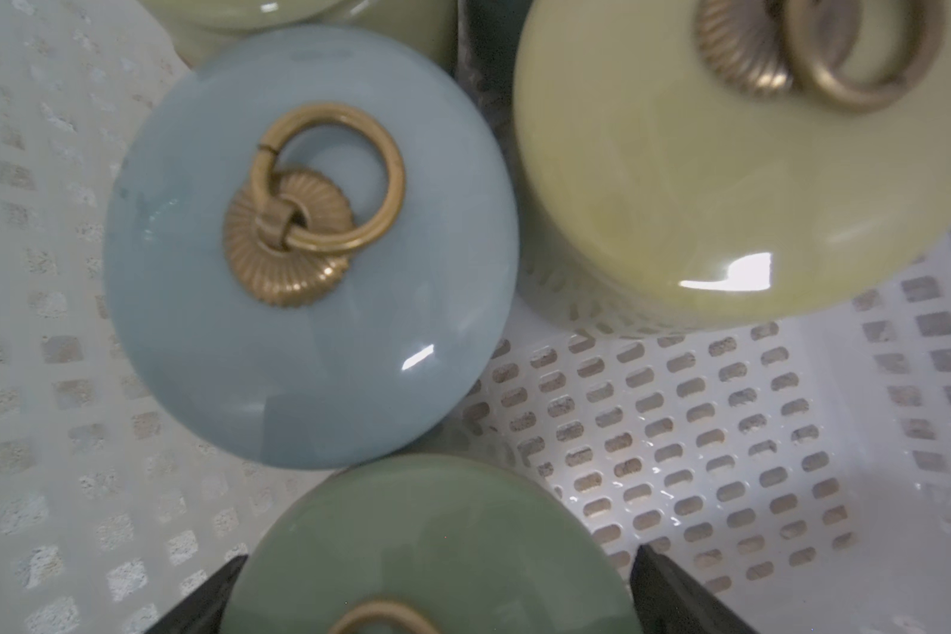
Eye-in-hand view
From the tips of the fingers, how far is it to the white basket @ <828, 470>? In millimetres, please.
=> About 143 mm straight-line.
